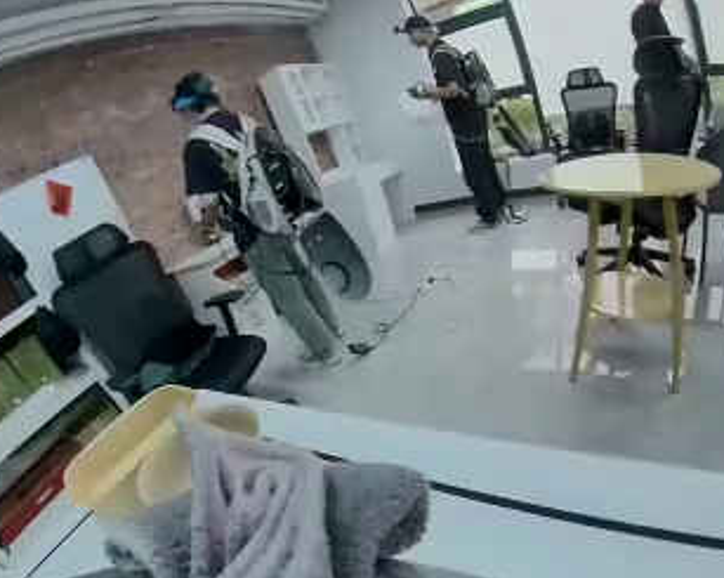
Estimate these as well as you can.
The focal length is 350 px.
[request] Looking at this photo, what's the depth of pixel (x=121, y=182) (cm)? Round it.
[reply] approx. 221 centimetres
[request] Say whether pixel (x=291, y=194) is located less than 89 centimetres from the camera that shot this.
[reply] no
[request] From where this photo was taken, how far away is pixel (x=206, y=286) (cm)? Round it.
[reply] approx. 220 centimetres
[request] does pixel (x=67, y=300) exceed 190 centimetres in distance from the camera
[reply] no
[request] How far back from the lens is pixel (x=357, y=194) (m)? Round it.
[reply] approx. 3.39 metres
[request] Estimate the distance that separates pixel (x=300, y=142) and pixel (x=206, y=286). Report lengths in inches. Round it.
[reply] approx. 77 inches
